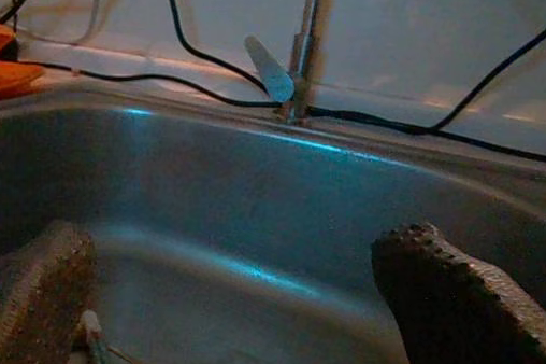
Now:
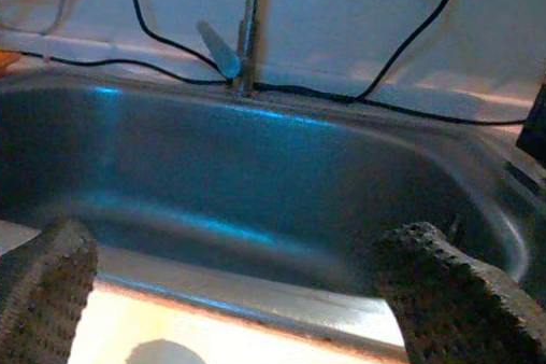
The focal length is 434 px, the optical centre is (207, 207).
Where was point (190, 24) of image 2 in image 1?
[239, 37]
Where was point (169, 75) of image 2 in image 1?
[209, 95]
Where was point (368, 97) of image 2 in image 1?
[445, 128]
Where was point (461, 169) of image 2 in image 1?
out of view
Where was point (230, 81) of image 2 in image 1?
[279, 104]
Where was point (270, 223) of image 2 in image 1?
[320, 274]
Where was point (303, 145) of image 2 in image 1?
[366, 187]
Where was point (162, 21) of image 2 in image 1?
[204, 33]
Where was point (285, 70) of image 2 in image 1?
[345, 93]
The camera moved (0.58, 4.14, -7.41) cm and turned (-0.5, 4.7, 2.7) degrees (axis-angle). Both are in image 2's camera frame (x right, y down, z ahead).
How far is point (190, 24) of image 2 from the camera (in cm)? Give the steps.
Same point in image 1: (239, 37)
Lens distortion: small
Without the rotation = (239, 37) rotated by (0.5, -4.7, -2.7) degrees = (195, 32)
Shift in y = 32 − 24 = 8 px, too small to triangulate
Depth by eye ≈ 55.5 cm
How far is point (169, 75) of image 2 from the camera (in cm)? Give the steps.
Same point in image 1: (209, 95)
Lens distortion: small
Without the rotation = (209, 95) rotated by (0.5, -4.7, -2.7) degrees = (168, 91)
Shift in y = 91 − 75 = 16 px
Pixels from centre = 91 − 207 = -116 px
Depth = (focal length × move down − pixels from centre × move ahead) / shift = (434 × 4.14 − (-116) × (-7.41)) / 16 = (1796.76 − 859.56) / 16 = 937.2 / 16 = 58.6 cm
